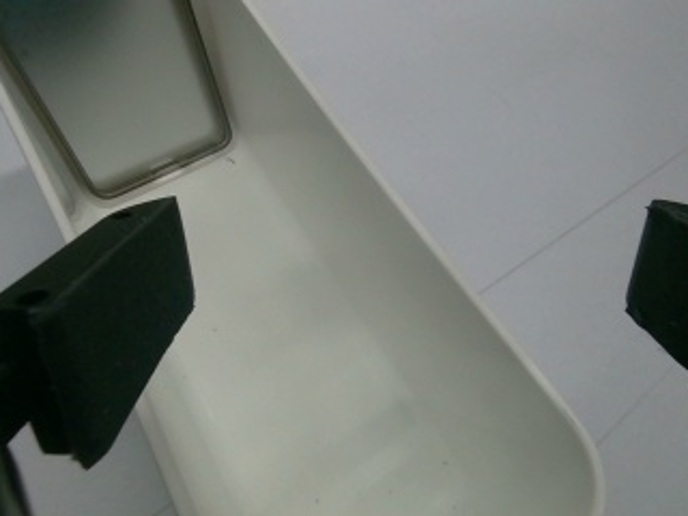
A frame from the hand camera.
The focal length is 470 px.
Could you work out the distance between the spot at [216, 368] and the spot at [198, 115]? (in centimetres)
Straight line: 13.9 centimeters.
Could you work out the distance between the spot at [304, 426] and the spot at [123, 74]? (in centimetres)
Straight line: 18.5 centimeters.
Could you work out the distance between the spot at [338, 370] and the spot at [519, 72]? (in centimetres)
Straight line: 26.3 centimeters.
